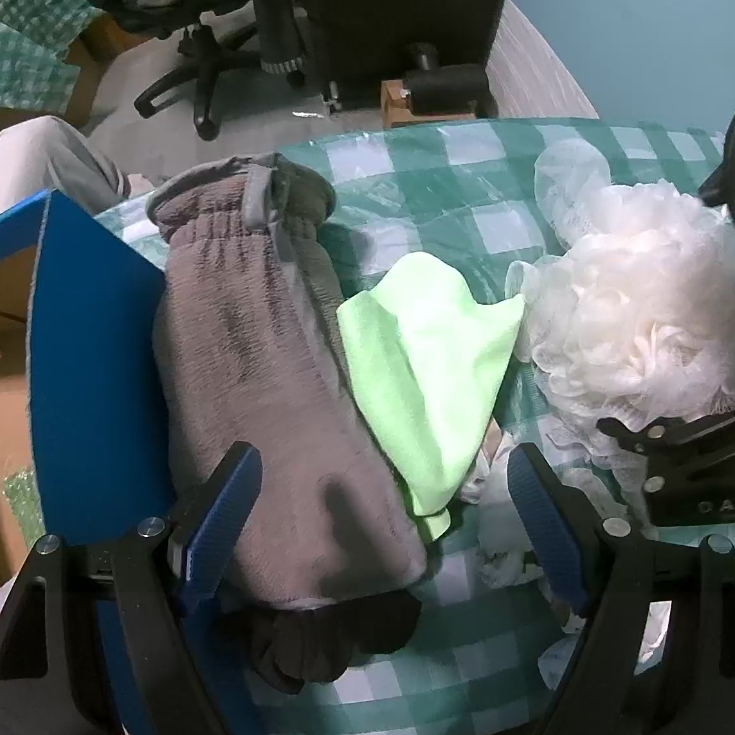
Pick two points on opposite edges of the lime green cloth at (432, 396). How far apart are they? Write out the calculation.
Real span ≈ 6.3 cm
Opposite edges: (348, 368), (490, 416)
Span in the image = sqrt((490 - 348)^2 + (416 - 368)^2) = 150 px
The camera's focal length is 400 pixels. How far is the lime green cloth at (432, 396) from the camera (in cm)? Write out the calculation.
Distance from the camera = focal length * real span / span in the image = 400 * 6.3 / 150 = 16.8 cm
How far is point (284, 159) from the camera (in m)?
0.14
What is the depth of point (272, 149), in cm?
101.9
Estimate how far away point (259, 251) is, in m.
0.15
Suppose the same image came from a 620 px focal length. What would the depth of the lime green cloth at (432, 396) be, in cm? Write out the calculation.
Distance from the camera = focal length * real span / span in the image = 620 * 6.3 / 150 = 26.0 cm
